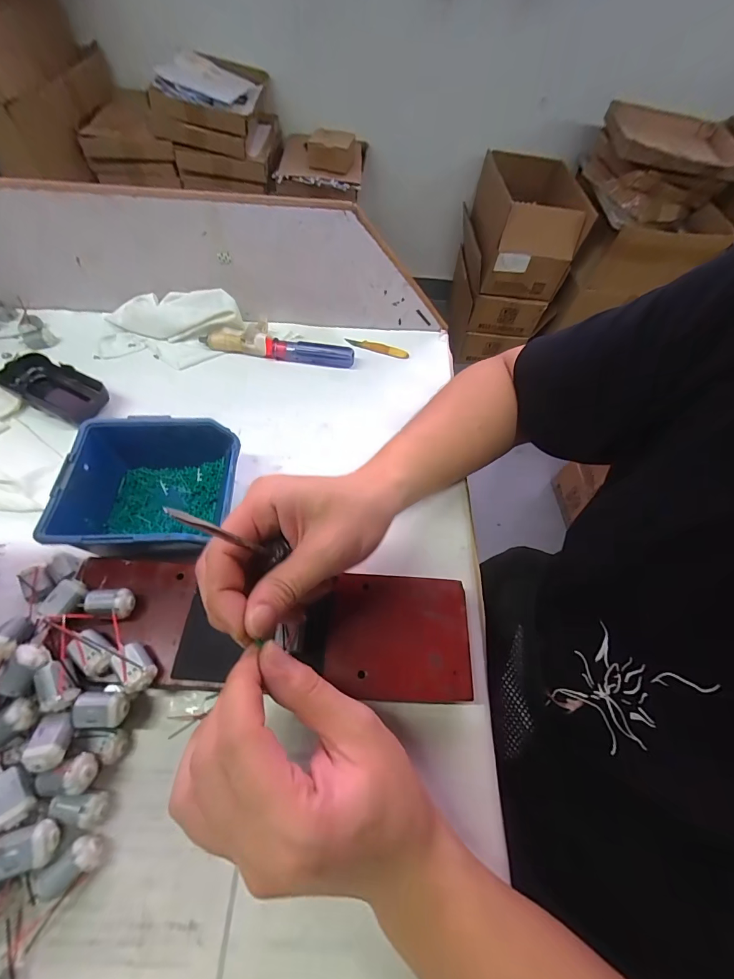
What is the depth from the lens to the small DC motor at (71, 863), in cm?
21.4
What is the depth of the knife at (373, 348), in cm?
47.1
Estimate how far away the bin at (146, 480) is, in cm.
31.6
